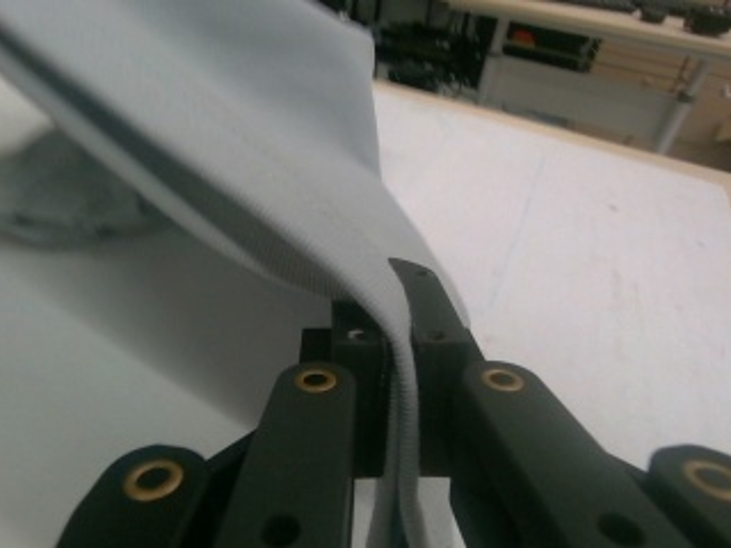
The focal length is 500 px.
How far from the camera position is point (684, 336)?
233mm

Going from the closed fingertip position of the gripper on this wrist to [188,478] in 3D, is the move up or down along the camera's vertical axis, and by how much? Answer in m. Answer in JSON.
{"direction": "down", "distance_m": 0.017}

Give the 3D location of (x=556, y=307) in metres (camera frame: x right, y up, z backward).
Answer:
(0.088, -0.015, -0.236)

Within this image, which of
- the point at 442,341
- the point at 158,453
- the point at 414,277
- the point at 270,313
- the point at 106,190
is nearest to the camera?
the point at 158,453

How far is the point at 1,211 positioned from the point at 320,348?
21.4cm

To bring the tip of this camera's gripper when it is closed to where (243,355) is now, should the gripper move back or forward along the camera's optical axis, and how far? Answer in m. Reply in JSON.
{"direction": "forward", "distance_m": 0.073}

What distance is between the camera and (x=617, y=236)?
0.976 ft

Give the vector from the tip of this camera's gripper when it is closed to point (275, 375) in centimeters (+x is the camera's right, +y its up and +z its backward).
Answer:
(-3.5, -3.1, -6.8)

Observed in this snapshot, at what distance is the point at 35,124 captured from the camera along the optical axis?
1.024 feet

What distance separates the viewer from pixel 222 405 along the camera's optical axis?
0.548ft

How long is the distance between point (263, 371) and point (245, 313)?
32 millimetres

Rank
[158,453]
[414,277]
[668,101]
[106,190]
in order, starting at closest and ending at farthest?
1. [158,453]
2. [414,277]
3. [106,190]
4. [668,101]

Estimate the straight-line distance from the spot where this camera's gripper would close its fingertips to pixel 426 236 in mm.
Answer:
161

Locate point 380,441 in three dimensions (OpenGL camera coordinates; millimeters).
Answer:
(2, -28, -84)

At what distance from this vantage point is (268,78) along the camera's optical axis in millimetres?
200

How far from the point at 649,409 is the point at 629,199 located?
7.48 inches

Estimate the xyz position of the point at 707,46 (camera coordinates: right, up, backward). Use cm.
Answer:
(72.3, 48.3, -109.2)

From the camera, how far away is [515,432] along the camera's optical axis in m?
0.061

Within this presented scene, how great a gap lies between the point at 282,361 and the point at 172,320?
4.9 cm

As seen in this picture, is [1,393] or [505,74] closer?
[1,393]

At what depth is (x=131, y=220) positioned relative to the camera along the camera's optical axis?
23.8 cm

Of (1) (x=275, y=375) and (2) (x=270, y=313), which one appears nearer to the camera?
(1) (x=275, y=375)

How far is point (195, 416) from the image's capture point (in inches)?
6.37

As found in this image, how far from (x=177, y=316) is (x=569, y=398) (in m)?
0.157

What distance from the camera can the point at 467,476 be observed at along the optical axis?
7.3cm

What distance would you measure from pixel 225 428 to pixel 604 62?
2.439 m

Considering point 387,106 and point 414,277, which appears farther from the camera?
point 387,106
